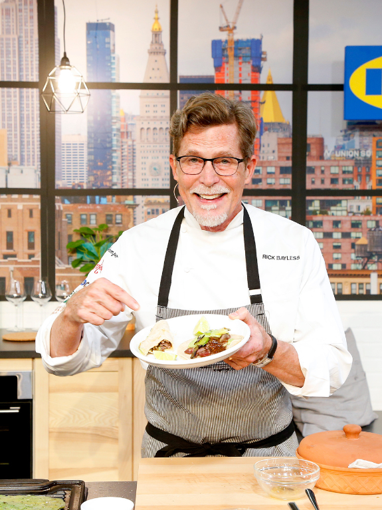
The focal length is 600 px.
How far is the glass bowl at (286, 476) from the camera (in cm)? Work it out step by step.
Opposite edges: (254, 474), (320, 474)
Actual size ≈ 13.6 cm
Apparent size = 320 - 254 = 66 px
Depth = focal length · actual size / apparent size = 600 · 13.6 / 66 = 123.6 cm
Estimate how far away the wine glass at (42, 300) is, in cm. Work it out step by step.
Opposite edges: (41, 279), (41, 325)
Actual size ≈ 24.2 cm
Apparent size = 325 - 279 = 46 px
Depth = focal length · actual size / apparent size = 600 · 24.2 / 46 = 315.7 cm
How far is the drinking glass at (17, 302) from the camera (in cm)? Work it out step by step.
Opposite edges: (13, 272), (13, 331)
Actual size ≈ 31.0 cm
Apparent size = 331 - 272 = 59 px
Depth = focal length · actual size / apparent size = 600 · 31.0 / 59 = 315.3 cm
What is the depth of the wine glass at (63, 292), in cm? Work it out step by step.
Opposite edges: (62, 279), (62, 301)
Actual size ≈ 11.6 cm
Apparent size = 301 - 279 = 22 px
Depth = focal length · actual size / apparent size = 600 · 11.6 / 22 = 316.4 cm
